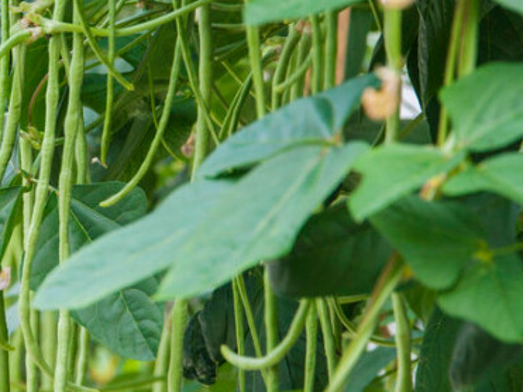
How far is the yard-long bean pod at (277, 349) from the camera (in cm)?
134.4
